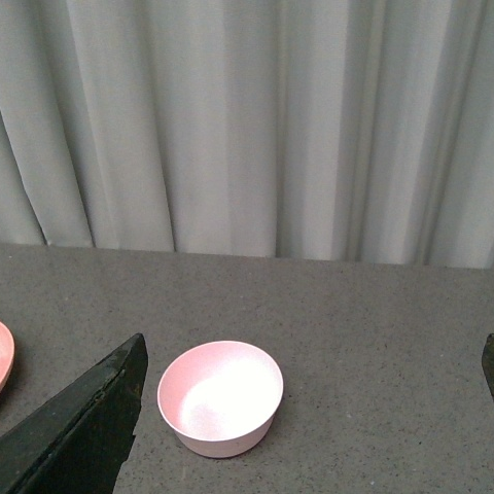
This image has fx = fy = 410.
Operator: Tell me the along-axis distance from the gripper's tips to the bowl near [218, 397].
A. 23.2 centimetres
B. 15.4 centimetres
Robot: A
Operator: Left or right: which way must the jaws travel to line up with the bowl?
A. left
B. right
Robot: A
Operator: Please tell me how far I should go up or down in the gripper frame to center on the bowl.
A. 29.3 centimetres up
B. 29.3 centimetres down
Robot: B
